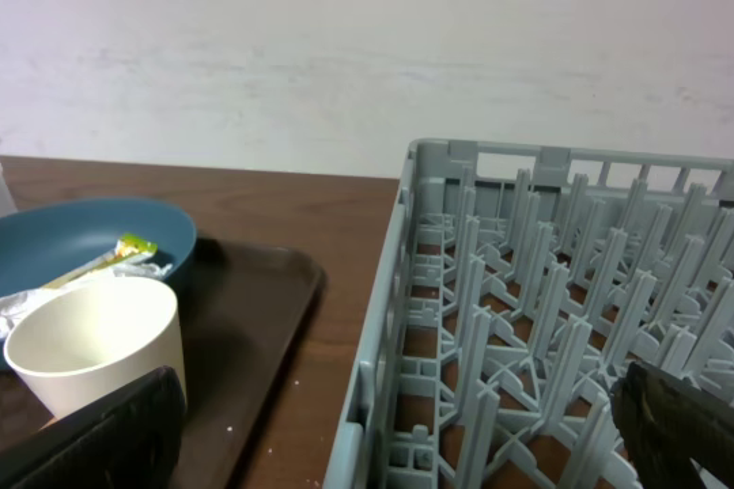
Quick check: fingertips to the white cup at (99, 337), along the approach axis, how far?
14 centimetres
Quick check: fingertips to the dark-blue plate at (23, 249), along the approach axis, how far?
28 centimetres
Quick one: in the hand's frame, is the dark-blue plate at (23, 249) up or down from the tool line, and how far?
9 centimetres down
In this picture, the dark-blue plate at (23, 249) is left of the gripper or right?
left
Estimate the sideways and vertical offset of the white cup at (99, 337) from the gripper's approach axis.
17 centimetres to the left; 8 centimetres down
